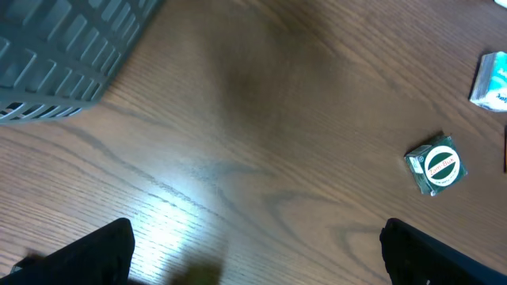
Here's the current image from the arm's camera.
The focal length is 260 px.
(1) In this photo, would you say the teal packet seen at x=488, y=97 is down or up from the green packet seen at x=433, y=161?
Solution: Up.
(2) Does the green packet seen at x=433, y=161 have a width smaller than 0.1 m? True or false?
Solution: True.
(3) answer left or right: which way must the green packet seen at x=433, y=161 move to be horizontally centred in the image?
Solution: Left.
